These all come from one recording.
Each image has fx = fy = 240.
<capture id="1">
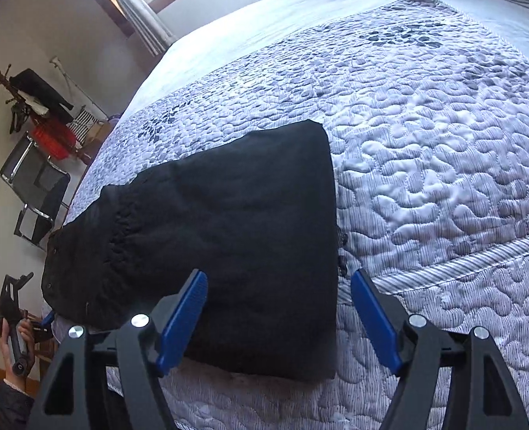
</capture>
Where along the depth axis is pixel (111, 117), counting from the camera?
about 2.07 m
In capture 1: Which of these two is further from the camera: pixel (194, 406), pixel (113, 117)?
pixel (113, 117)
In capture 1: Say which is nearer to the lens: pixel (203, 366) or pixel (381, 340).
pixel (381, 340)
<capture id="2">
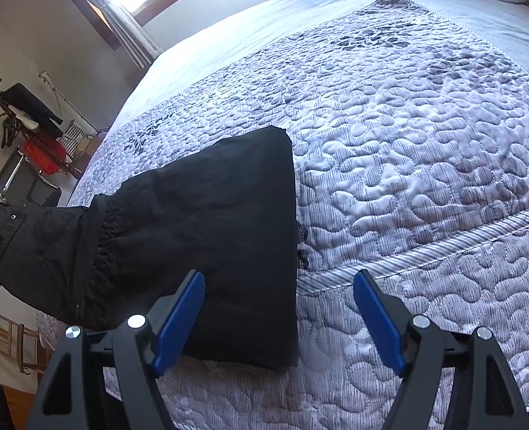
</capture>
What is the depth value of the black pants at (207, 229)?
about 0.19 m
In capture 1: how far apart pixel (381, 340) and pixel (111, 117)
about 2.83 m
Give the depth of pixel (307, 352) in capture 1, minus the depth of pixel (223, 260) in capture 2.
-0.04 m
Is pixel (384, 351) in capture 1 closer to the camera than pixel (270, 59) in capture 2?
yes
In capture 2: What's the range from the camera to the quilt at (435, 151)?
about 0.18 m
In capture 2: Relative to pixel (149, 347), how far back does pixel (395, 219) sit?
about 0.11 m
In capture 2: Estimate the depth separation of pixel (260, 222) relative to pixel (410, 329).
about 0.12 m
